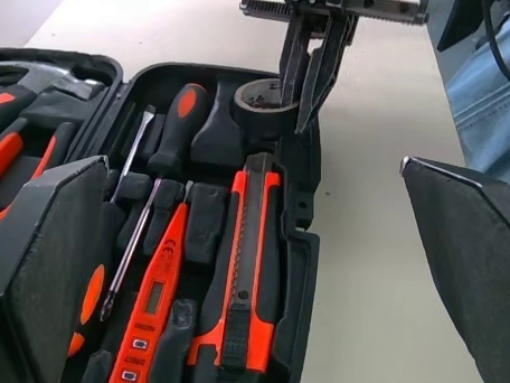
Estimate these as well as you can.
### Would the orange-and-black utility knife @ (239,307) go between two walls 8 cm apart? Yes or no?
yes

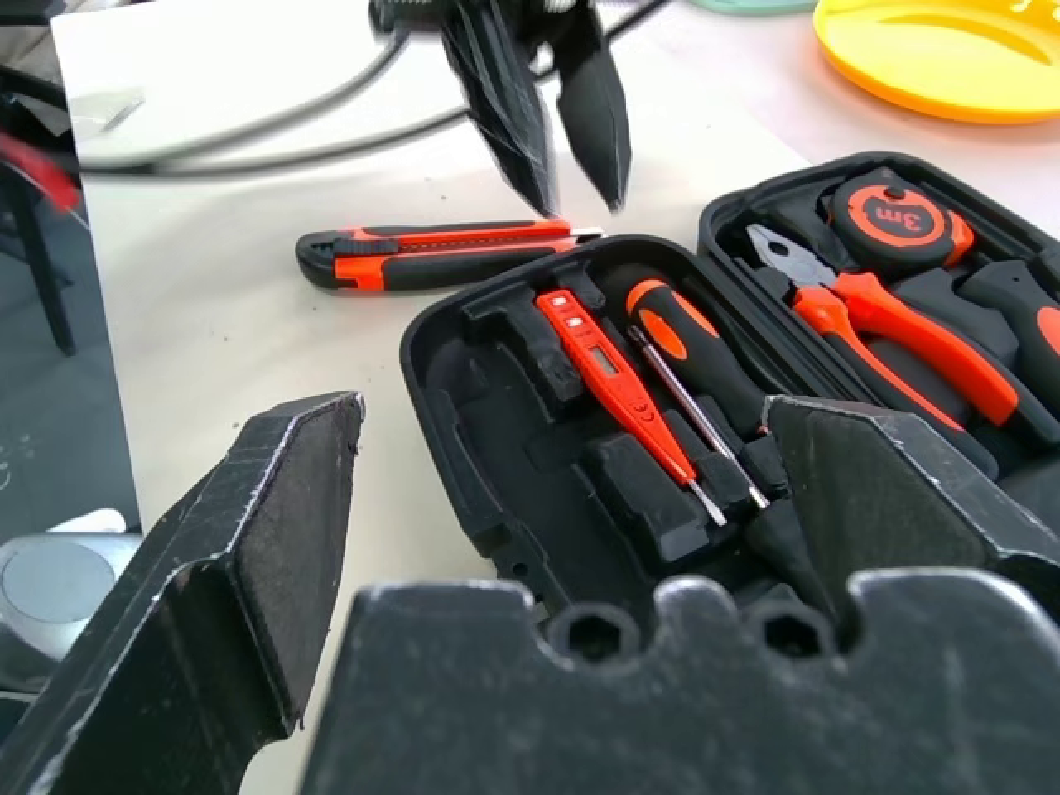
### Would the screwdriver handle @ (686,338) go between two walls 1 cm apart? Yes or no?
no

